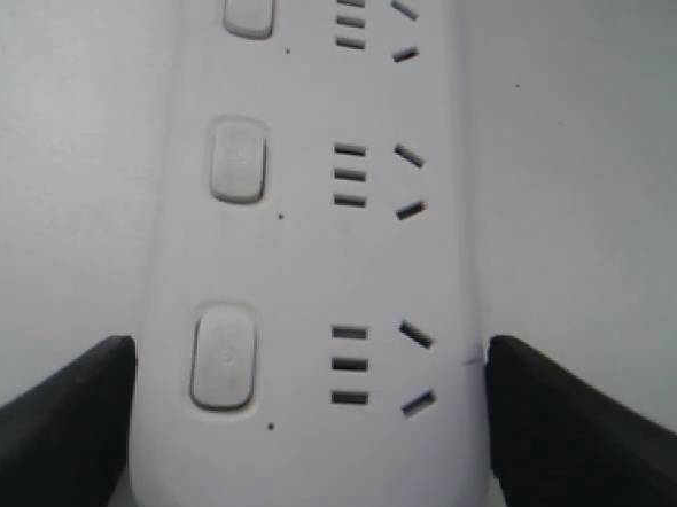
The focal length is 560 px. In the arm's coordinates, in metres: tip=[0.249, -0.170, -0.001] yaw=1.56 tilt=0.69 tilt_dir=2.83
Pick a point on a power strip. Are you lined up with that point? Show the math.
Power strip: pixel (308, 415)
Going straight down, the gripper lands at: (315, 400)
Gap right in the picture ≈ -0.005 m
Gap up in the picture ≈ -0.003 m
Picture right, in the arm's axes = (cos(yaw), sin(yaw)) = (cos(1.56), sin(1.56)) = (0.011, 1.000)
Picture up, in the arm's axes = (-sin(yaw), cos(yaw)) = (-1.000, 0.011)
Move = gap right × picture right + gap up × picture up = -0.005 × (0.011, 1.000) + (-0.003) × (-1.000, 0.011) = (0.003, -0.005) m
Goal = tip + move = (0.249, -0.170) + (0.003, -0.005) = (0.252, -0.175) m
Distance to move = √(0.003² + (-0.005)²) = 0.006 m
Lined up (within 0.02 m)? 0.006 < 0.02, so yes
